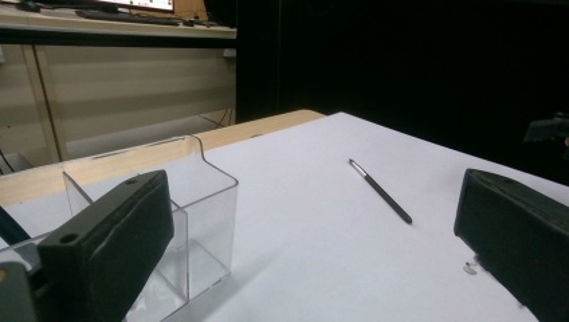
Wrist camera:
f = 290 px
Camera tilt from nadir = 64°
